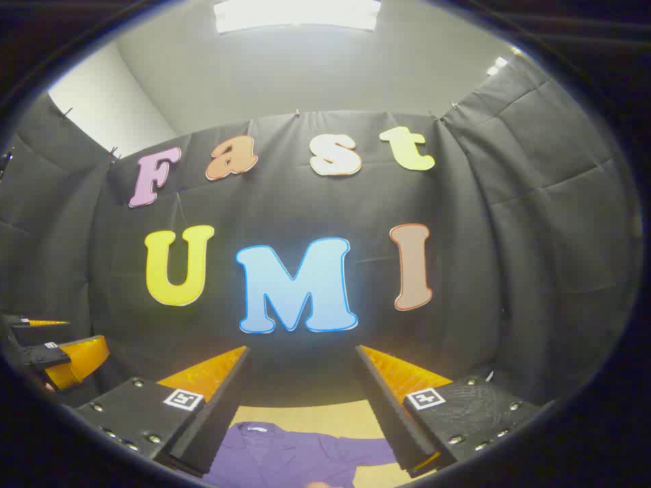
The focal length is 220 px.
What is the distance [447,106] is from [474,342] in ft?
6.14

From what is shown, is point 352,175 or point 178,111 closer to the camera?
point 352,175

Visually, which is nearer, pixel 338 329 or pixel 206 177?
pixel 338 329

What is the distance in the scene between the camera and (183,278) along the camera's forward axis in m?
0.59

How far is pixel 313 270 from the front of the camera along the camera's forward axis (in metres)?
0.63

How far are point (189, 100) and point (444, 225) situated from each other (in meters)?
1.98

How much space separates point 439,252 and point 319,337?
0.53 m

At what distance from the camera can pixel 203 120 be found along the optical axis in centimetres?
133.8

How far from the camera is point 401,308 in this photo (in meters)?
0.64

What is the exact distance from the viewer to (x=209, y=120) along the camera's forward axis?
4.436ft

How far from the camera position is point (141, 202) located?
614 mm

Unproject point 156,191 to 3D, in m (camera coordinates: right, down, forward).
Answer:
(-0.662, -0.246, 0.651)

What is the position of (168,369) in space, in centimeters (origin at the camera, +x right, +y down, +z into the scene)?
(-54.9, 51.1, 49.6)

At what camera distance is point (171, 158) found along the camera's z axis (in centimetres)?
70.2

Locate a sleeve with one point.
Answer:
[370, 451]

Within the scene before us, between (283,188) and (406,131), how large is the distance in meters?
0.70

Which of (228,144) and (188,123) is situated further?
(188,123)

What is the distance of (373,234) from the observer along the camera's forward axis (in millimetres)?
692
